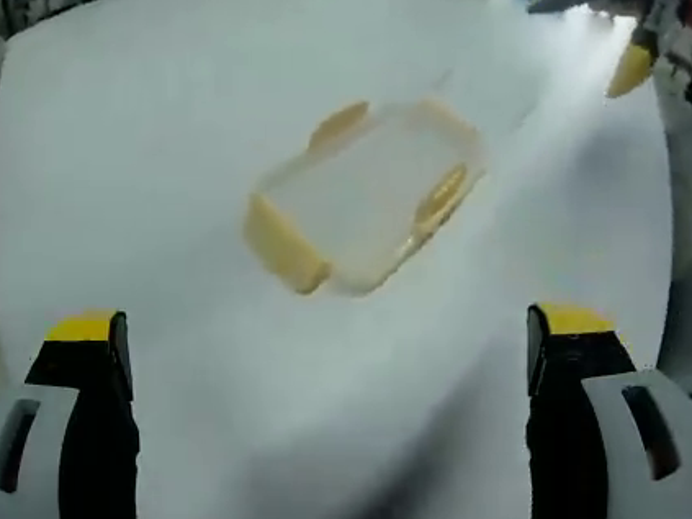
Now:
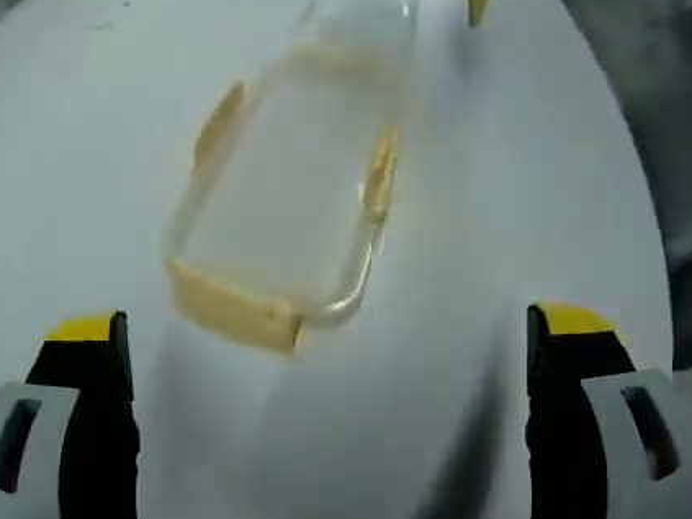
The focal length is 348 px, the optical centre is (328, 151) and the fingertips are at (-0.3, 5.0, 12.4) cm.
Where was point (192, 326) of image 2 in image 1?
[245, 243]
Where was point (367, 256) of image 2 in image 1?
[401, 256]
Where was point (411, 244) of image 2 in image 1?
[438, 264]
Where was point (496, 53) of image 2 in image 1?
[585, 163]
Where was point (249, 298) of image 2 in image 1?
[298, 240]
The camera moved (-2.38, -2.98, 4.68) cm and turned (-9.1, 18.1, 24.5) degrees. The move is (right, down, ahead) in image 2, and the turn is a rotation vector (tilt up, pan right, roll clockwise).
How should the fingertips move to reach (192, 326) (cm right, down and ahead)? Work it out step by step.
Same point in image 1: (245, 243)
Lens distortion: too large to triangulate
Estimated depth ≈ 14.8 cm
Right of the camera ≈ -6.8 cm
Down from the camera ≈ 8.7 cm
From the fingertips = (right, down, depth) - fingertips = (-6.8, 8.7, 14.8) - (-0.3, 5.0, 12.4) = (-6.5, 3.7, 2.4) cm
Between the fingers? no
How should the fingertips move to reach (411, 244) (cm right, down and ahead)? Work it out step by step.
Same point in image 1: (438, 264)
Lens distortion: small
Without the rotation = (438, 264) rotated by (9.1, -18.1, -24.5) degrees = (348, 174)
Parallax in y = 174 - 244 = -70 px
Pixels from centre = 174 - 151 = 23 px
Depth = (focal length · move down - pixels from centre · move ahead) / parallax = (348 · (-2.98) - 23 · 4.68) / (-70) = (-1037.04 - 107.64) / (-70) = -1144.68 / (-70) = 16.4 cm
Right of the camera ≈ 4.1 cm
Down from the camera ≈ 4.6 cm
From the fingertips = (right, down, depth) - fingertips = (4.1, 4.6, 16.4) - (-0.3, 5.0, 12.4) = (4.4, -0.4, 4.0) cm
Between the fingers? no
